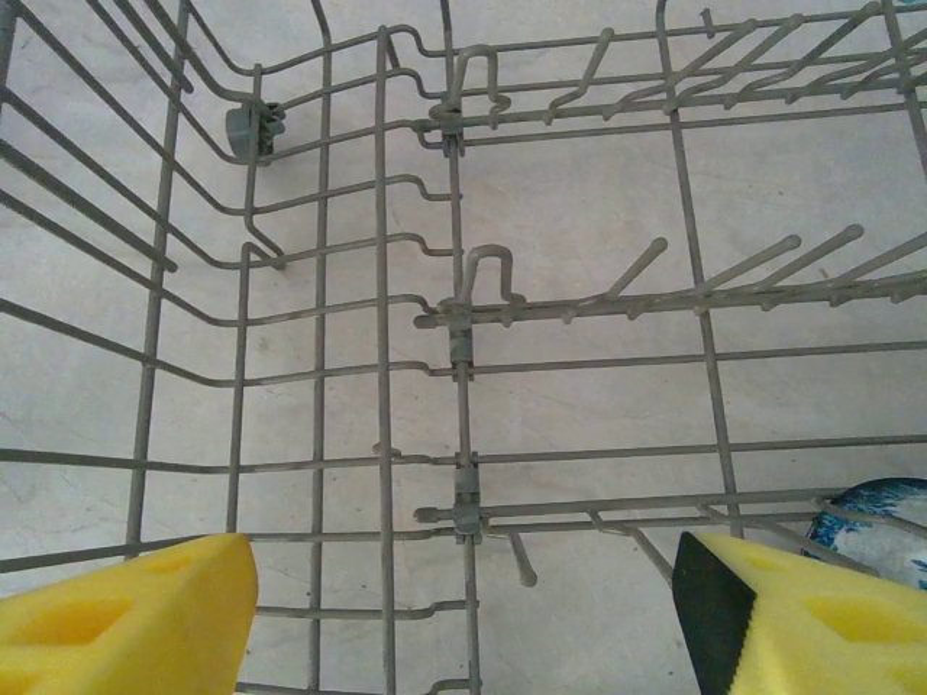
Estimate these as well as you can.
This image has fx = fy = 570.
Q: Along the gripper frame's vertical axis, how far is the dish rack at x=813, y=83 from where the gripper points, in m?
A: up: 0.067 m
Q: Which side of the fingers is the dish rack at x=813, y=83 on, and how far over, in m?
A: right: 0.181 m
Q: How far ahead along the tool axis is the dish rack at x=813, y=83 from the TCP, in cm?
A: 25.4 cm
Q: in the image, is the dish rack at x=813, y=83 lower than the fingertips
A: no
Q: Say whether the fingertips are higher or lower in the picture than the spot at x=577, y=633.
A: higher
